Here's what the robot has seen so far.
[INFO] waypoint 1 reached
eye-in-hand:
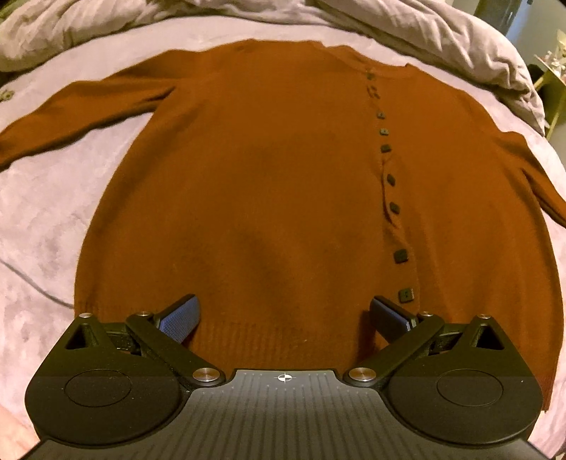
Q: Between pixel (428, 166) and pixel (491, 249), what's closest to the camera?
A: pixel (491, 249)
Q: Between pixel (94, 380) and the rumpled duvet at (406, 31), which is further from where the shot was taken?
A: the rumpled duvet at (406, 31)
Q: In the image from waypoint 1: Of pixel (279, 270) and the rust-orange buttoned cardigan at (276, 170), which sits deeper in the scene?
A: the rust-orange buttoned cardigan at (276, 170)
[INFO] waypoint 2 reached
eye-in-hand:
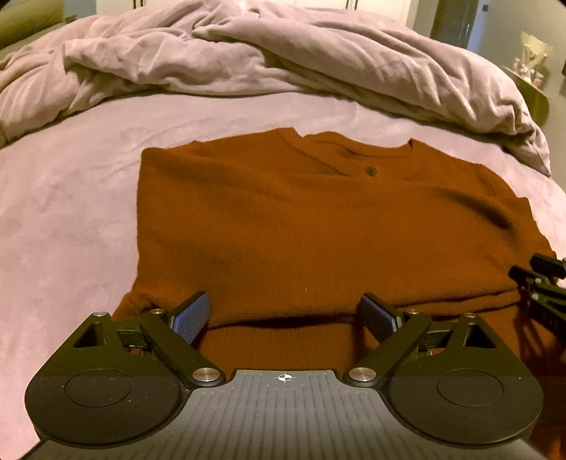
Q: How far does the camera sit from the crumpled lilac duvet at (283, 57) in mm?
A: 388 mm
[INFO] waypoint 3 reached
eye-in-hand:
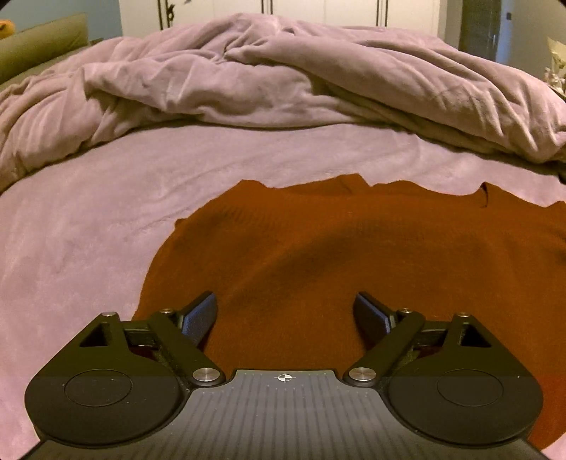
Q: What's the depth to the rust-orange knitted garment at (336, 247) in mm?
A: 167 mm
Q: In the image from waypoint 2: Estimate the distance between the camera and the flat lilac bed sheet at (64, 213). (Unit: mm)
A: 209 mm
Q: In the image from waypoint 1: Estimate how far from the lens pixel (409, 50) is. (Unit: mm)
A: 427 mm
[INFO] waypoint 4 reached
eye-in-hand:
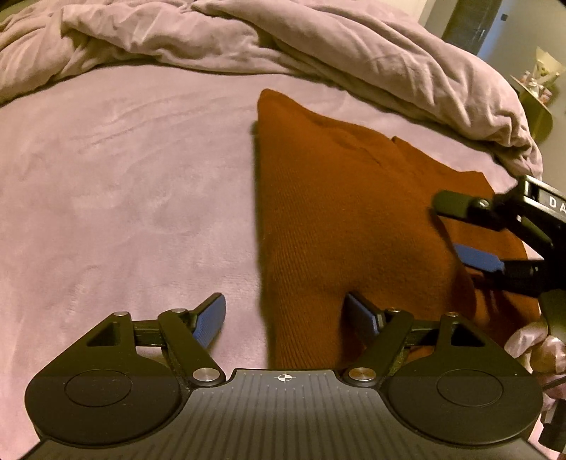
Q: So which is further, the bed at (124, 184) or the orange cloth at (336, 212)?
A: the bed
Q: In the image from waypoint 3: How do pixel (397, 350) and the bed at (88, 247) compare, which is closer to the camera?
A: pixel (397, 350)
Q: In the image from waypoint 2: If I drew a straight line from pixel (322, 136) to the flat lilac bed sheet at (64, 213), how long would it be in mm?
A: 298 mm
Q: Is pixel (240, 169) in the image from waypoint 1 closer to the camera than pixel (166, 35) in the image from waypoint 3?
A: yes
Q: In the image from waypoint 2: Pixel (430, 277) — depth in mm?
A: 164 mm
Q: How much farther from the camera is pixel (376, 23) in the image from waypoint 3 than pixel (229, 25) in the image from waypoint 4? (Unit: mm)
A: 957 mm
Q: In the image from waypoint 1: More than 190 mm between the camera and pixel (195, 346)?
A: no
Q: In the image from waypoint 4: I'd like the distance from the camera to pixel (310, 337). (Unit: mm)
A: 131 mm
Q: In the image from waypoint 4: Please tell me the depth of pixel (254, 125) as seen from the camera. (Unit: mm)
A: 292 mm
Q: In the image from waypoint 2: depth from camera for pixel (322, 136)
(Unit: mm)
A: 280 mm
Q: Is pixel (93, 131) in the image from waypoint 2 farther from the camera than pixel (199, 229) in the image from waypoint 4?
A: yes
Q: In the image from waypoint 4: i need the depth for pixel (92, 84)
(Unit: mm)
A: 320 mm
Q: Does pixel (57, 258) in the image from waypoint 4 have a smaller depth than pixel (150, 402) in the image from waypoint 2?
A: no
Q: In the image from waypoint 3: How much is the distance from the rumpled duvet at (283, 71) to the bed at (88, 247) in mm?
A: 359 mm
